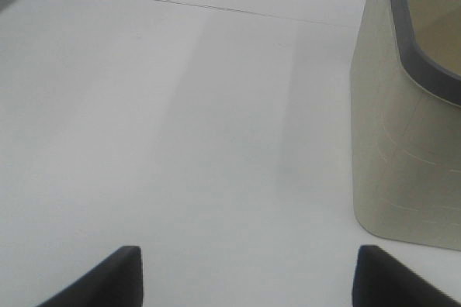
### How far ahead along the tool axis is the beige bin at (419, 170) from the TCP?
about 188 mm

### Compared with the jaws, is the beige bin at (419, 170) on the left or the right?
right

